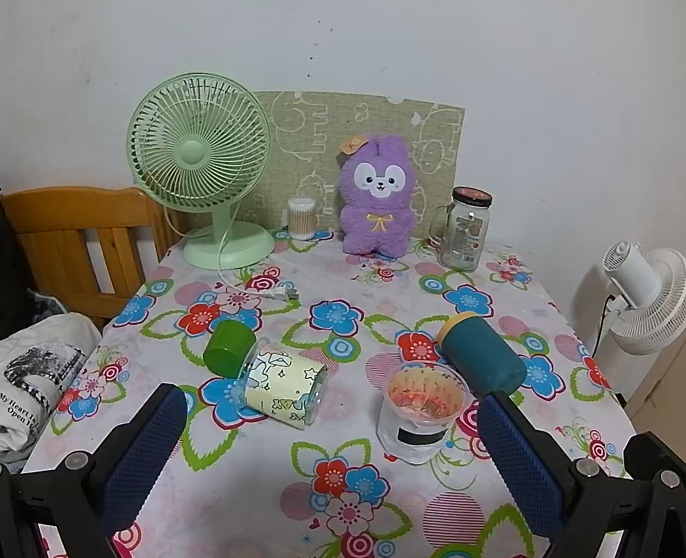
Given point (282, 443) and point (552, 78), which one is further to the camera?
point (552, 78)

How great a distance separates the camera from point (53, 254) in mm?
687

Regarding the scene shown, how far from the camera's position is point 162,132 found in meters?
0.409

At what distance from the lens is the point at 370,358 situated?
16.26 inches

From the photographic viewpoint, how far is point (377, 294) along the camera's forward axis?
530mm

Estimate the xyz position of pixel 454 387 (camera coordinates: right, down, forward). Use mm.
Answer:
(101, 97, 292)

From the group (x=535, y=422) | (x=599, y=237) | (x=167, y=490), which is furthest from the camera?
(x=599, y=237)

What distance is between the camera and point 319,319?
47.2cm

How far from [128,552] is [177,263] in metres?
0.489

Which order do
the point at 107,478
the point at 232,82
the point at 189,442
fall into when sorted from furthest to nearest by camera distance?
the point at 232,82
the point at 189,442
the point at 107,478

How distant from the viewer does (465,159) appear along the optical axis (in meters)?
0.653

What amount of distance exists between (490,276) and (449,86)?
1.218ft

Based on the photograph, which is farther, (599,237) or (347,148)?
(599,237)

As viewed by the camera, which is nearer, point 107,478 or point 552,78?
point 107,478

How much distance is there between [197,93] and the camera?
0.394 meters

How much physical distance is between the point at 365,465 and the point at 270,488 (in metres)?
0.089

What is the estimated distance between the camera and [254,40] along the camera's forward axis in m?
0.523

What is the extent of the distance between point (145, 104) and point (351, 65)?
36.8 centimetres

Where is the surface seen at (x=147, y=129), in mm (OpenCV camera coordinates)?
(-274, -214, 406)

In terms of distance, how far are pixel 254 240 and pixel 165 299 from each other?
20.0 centimetres

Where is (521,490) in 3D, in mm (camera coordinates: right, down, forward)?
(49, 57, 73)

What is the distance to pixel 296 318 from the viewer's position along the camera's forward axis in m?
0.472

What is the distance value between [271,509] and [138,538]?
0.403 ft
